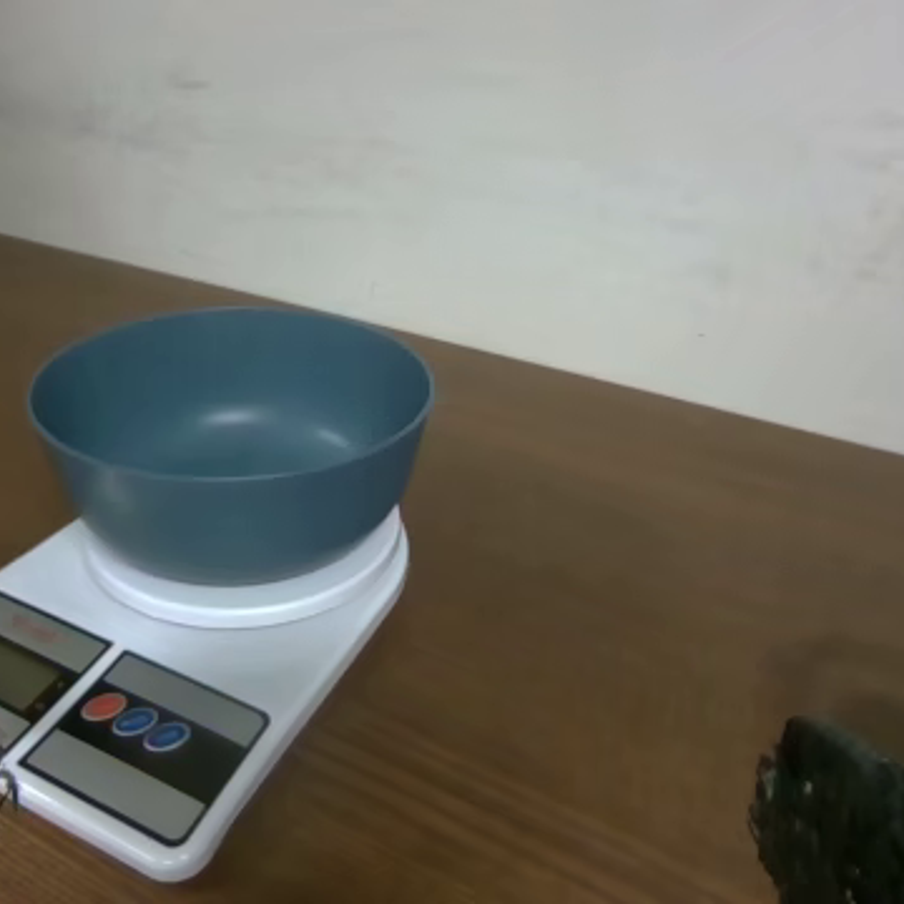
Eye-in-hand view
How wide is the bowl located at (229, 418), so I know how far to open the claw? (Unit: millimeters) It measures about 133 mm.
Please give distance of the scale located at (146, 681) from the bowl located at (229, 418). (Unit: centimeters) Around 15.8 cm.
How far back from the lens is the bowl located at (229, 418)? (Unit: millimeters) Roughly 424 mm.
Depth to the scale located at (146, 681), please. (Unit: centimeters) About 30.4 cm.
